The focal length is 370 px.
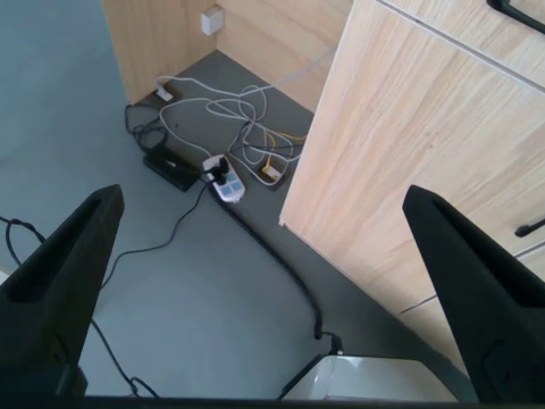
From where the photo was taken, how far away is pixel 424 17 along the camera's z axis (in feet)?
1.72

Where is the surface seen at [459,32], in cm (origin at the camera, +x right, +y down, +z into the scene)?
(23.7, -22.0, 51.2)

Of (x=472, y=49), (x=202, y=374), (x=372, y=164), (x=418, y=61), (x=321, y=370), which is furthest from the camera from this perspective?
(x=202, y=374)

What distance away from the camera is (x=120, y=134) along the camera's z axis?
123.3cm

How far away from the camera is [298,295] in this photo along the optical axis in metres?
1.10

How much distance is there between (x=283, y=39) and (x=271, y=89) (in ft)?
0.66

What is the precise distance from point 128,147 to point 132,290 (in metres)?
0.48

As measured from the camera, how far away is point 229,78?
4.599 ft

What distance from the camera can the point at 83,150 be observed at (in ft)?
3.88

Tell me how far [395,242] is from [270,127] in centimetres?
64.2

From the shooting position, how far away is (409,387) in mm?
798

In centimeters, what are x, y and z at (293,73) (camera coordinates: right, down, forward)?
(6.9, -44.5, 130.9)

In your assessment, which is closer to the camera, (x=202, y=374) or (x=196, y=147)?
(x=202, y=374)

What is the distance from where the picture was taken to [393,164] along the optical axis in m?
0.72

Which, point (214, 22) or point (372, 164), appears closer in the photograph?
point (372, 164)

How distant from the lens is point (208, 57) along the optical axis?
1.44m

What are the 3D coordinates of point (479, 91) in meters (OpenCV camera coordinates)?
(0.280, -0.153, 0.544)

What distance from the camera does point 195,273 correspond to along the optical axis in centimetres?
107.7

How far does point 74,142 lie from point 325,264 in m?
0.89

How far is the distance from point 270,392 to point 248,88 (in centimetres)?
100.4

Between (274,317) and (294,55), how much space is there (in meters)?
0.83

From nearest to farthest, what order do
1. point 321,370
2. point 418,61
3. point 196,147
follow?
point 418,61
point 321,370
point 196,147

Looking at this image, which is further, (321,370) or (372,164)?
(321,370)
